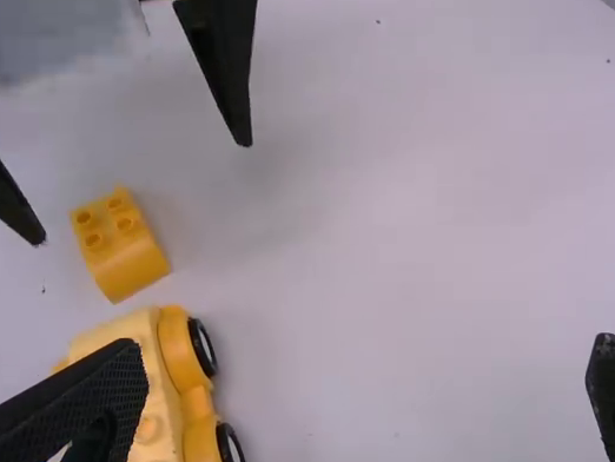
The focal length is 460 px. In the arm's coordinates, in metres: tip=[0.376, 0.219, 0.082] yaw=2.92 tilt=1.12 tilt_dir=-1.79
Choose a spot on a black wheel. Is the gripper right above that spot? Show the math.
Black wheel: at (200, 340)
Spot straight below the gripper: (367, 456)
Gap right in the picture ≈ -0.071 m
Gap up in the picture ≈ 0.040 m
Picture right, in the arm's axes = (cos(yaw), sin(yaw)) = (cos(2.92), sin(2.92)) = (-0.976, 0.220)
Picture up, in the arm's axes = (-sin(yaw), cos(yaw)) = (-0.220, -0.976)
Move = gap right · picture right + gap up · picture up = -0.071 · (-0.976, 0.220) + 0.040 · (-0.220, -0.976) = (0.060, -0.055) m
New position = tip + move = (0.376, 0.219) + (0.060, -0.055) = (0.436, 0.164) m
Distance to move = √(0.060² + (-0.055)²) = 0.081 m
Lined up (within 0.02 m)? 0.081 ≥ 0.02, so no
